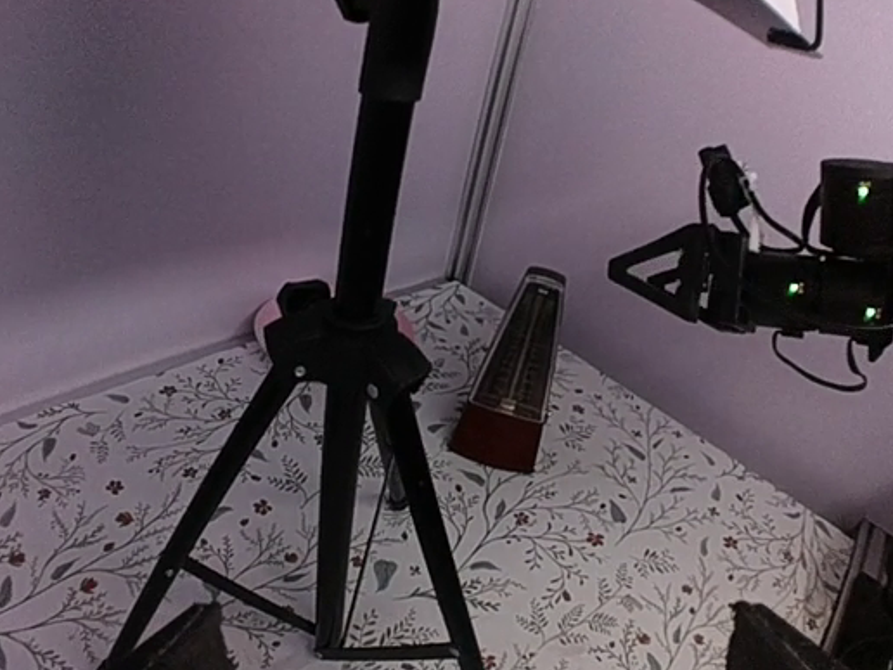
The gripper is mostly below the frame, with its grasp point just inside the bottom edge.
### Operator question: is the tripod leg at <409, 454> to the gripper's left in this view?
Yes

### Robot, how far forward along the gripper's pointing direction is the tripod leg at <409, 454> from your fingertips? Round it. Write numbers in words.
Thirteen centimetres

